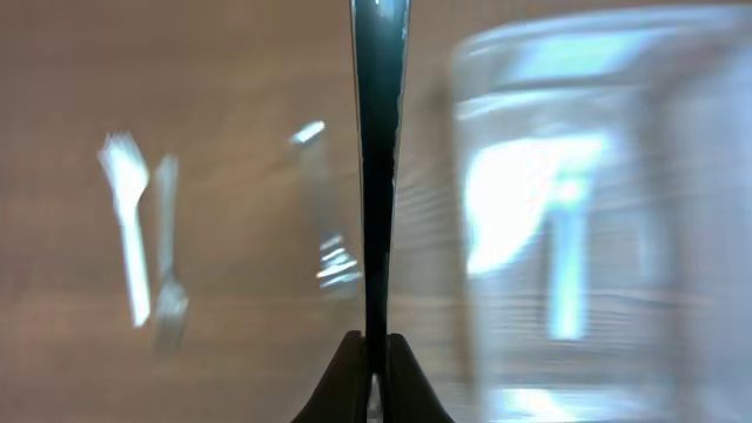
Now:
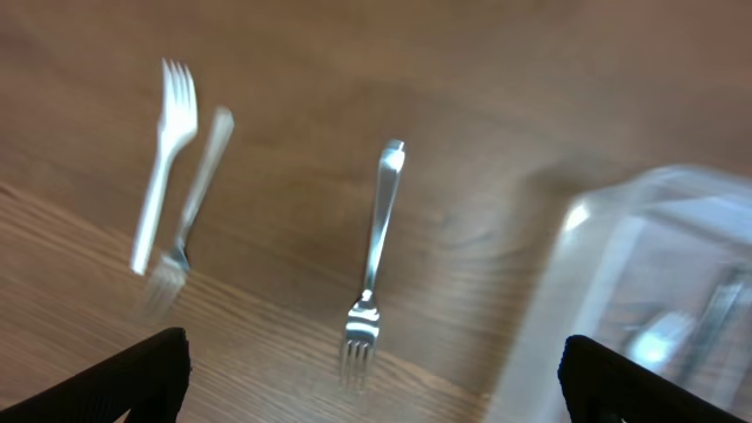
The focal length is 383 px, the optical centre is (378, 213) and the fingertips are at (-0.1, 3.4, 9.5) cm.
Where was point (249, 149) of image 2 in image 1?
[196, 178]
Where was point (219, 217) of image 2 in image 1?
[192, 243]
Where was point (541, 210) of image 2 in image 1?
[438, 123]
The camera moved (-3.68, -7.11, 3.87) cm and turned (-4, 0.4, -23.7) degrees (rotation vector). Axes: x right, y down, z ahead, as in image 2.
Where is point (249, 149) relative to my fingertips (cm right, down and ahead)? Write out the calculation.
Same point in image 1: (196, 178)
Lens distortion: small
Without the rotation = (196, 178) rotated by (4, -0.4, 23.7) degrees = (225, 79)
Shift in y = 79 − 149 = -70 px
Pixels from centre = 79 − 213 = -134 px
Depth = (focal length × move down − pixels from centre × move ahead) ÷ shift = (383 × (-7.11) − (-134) × 3.87) ÷ (-70) = (-2723.13 − (-518.58)) ÷ (-70) = -2204.55 ÷ (-70) = 31.5 cm
Right of the camera = (x − centre x) × depth ÷ focal length = (249 − 378) × 31.5 ÷ 383 = -10.6 cm
Down from the camera = (y − centre y) × depth ÷ focal length = (149 − 213) × 31.5 ÷ 383 = -5.3 cm
From the fingertips = (right, down, depth) − fingertips = (-10.6, -5.3, 31.5) − (-0.1, 3.4, 9.5) = (-10.5, -8.7, 22.0) cm
Would closing now pinch that exact spot? no
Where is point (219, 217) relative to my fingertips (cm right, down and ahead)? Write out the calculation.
Same point in image 1: (192, 243)
Lens distortion: small
Without the rotation = (192, 243) rotated by (4, -0.4, 23.7) degrees = (197, 139)
Shift in y = 139 − 217 = -78 px
Pixels from centre = 139 − 213 = -74 px
Depth = (focal length × move down − pixels from centre × move ahead) ÷ shift = (383 × (-7.11) − (-74) × 3.87) ÷ (-78) = (-2723.13 − (-286.38)) ÷ (-78) = -2436.75 ÷ (-78) = 31.2 cm
Right of the camera = (x − centre x) × depth ÷ focal length = (219 − 378) × 31.2 ÷ 383 = -13.0 cm
Down from the camera = (y − centre y) × depth ÷ focal length = (217 − 213) × 31.2 ÷ 383 = 0.3 cm
From the fingertips = (right, down, depth) − fingertips = (-13.0, 0.3, 31.2) − (-0.1, 3.4, 9.5) = (-12.9, -3.1, 21.7) cm
Would closing now pinch that exact spot? no
